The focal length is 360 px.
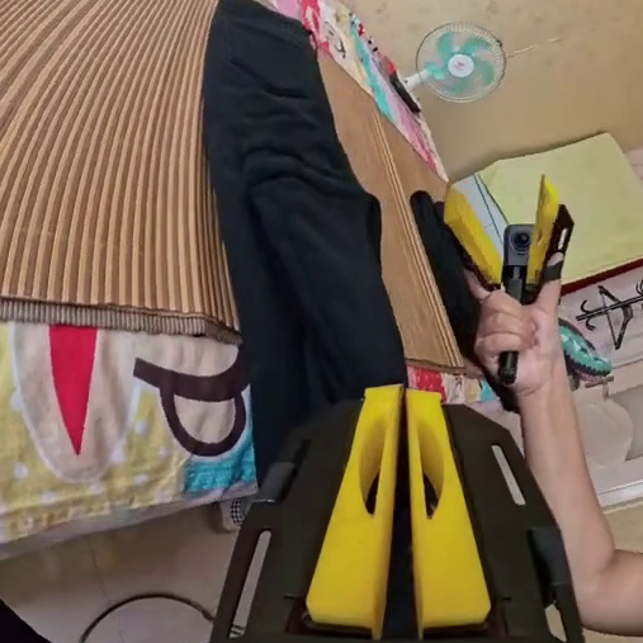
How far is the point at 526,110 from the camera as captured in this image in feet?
5.86

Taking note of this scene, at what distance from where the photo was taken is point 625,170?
171.4cm

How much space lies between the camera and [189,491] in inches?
9.03

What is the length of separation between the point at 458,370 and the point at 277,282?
19.72 inches

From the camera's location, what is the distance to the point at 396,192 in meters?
0.78

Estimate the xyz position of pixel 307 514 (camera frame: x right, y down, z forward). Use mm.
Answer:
(-5, 43, 74)

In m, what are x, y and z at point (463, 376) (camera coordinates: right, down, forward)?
(0.283, 0.104, 0.672)

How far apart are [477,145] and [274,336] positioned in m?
2.40

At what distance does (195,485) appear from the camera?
9.09 inches

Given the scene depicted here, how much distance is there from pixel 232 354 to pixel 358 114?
75.0cm

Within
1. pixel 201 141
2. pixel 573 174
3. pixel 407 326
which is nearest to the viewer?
pixel 201 141

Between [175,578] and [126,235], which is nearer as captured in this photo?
[126,235]

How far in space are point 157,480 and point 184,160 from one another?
247 mm

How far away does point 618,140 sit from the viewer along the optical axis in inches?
73.95

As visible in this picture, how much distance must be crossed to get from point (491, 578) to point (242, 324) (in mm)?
225

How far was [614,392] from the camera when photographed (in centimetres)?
172.5

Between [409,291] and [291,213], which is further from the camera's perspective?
[409,291]

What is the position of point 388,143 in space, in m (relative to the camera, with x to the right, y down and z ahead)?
(0.154, -0.475, 0.898)

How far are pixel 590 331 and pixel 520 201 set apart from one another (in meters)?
0.97

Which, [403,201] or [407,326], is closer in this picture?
[407,326]

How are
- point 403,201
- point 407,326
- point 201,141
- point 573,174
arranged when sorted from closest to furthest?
point 201,141 → point 407,326 → point 403,201 → point 573,174

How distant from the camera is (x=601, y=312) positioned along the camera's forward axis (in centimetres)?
183.1

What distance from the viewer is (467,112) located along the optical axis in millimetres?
1842
